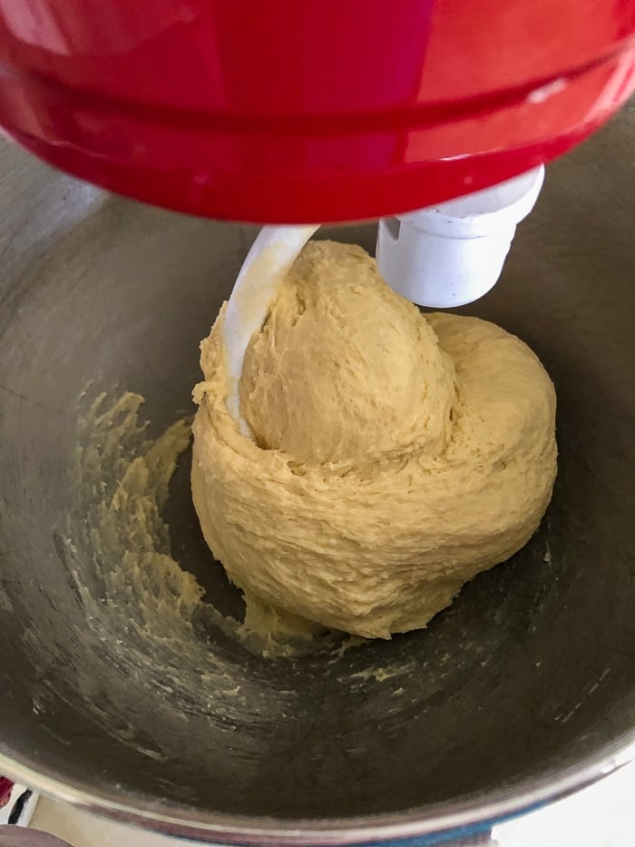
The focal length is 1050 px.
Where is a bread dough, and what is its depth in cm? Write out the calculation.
Location: (369, 451)
Edge pixels: (241, 585), (489, 323)
Span in the image = √((489 − 241)² + (585 − 323)²) = 361 px
True span ≈ 14.0 cm
Depth = focal length × true span ÷ span in the image = 1050 × 14.0 ÷ 361 = 40.7 cm
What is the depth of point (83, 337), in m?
0.454
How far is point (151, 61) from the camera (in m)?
0.220
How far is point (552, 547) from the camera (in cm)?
42.6
